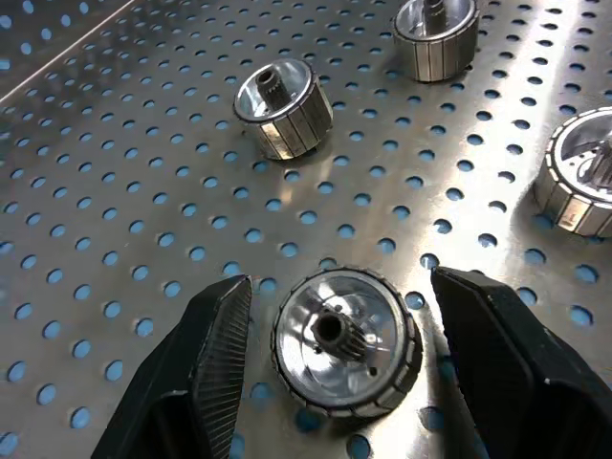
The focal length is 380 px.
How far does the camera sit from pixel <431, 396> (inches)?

approximately 3.9 inches

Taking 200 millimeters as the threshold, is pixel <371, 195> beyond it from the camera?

nope

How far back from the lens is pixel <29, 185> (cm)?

approximately 18.7 centimeters

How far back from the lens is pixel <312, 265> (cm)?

approximately 13.4 centimeters

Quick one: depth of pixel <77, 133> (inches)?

approximately 8.2 inches

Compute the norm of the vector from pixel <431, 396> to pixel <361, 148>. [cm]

approximately 9.9 centimeters

